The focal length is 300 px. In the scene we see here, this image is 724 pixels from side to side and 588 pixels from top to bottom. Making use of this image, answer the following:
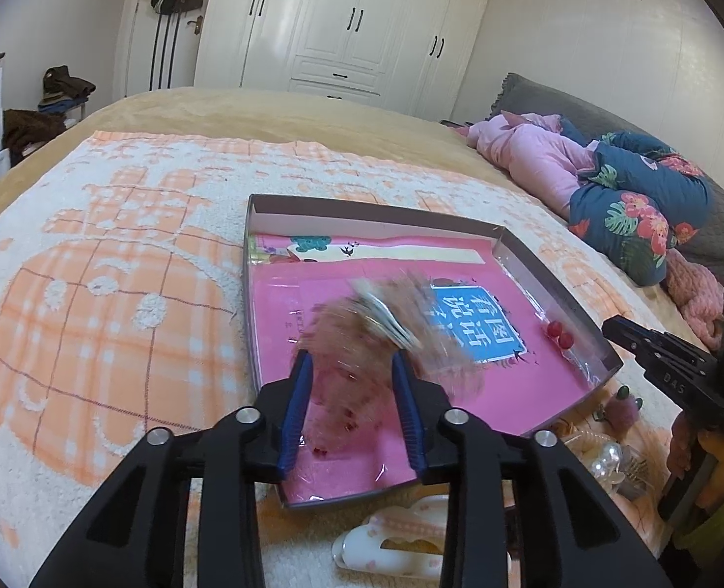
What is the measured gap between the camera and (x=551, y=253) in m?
0.426

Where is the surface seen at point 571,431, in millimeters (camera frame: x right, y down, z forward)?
(154, 101, 166)

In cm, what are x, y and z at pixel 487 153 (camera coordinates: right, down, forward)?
(50.6, -55.5, 104.3)

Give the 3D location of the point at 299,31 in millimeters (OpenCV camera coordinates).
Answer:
(-468, -2059, 1664)

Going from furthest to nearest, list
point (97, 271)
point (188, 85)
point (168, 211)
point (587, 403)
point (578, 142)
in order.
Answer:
point (188, 85)
point (578, 142)
point (168, 211)
point (587, 403)
point (97, 271)

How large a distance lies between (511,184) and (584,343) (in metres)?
0.756

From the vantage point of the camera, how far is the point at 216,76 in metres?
1.713

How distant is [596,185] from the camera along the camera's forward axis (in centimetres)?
63.0

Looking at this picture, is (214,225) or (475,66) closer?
(214,225)

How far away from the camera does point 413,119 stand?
1.404 metres

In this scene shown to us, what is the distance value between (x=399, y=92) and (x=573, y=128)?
5.441ft

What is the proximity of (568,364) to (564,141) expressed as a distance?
2.892 feet

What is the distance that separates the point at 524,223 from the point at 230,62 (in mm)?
2434

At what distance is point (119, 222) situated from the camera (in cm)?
20.4

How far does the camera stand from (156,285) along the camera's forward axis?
17.2 cm

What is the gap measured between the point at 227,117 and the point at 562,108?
1871mm

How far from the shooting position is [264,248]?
0.789 ft

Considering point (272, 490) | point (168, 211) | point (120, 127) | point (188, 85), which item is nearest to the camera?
point (272, 490)

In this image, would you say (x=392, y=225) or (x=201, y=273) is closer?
(x=201, y=273)

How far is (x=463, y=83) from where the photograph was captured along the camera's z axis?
2309 millimetres

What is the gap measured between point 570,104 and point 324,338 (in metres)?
2.114

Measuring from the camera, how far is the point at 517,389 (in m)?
0.199
